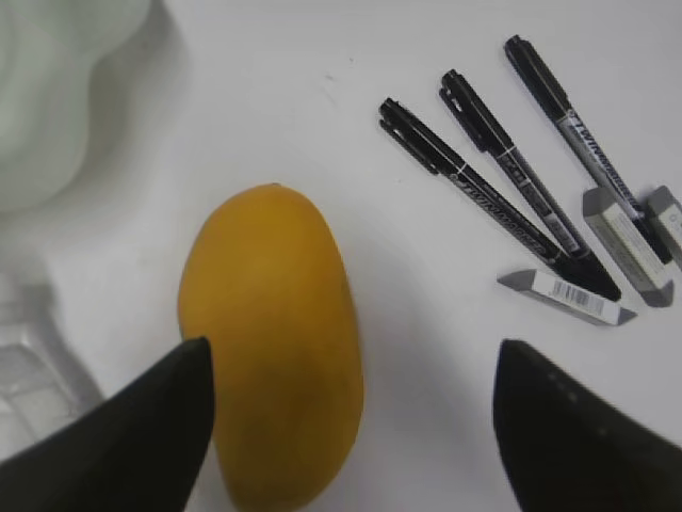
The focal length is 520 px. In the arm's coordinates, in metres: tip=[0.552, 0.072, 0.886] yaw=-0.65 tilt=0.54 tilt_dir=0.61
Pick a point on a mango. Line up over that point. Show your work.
Mango: at (272, 341)
Where the gripper would land: (315, 363)
Offset right in the picture ≈ -0.015 m
Offset up in the picture ≈ 0.007 m
Picture right, in the arm's axes = (cos(yaw), sin(yaw)) = (cos(-0.65), sin(-0.65)) = (0.796, -0.605)
Picture up, in the arm's axes = (-sin(yaw), cos(yaw)) = (0.605, 0.796)
Move = offset right * picture right + offset up * picture up = -0.015 * (0.796, -0.605) + 0.007 * (0.605, 0.796) = (-0.008, 0.015) m
Goal = tip + move = (0.552, 0.072) + (-0.008, 0.015) = (0.544, 0.087) m
Length of the move = sqrt((-0.008)^2 + 0.015^2) = 0.017 m
Lined up already (within 0.02 m)? 0.017 < 0.02, so yes
